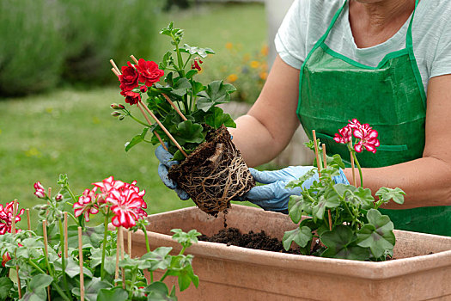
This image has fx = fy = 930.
The longest side of the white and red striped geranium @ 114,201 is approximately 0.09 metres.
In reality, the exposed root is 0.12 metres wide.
The physical width of the small potted plant @ 187,122 comes out to 0.21 metres.
End to end, the small potted plant @ 187,122 spans about 0.32 metres.
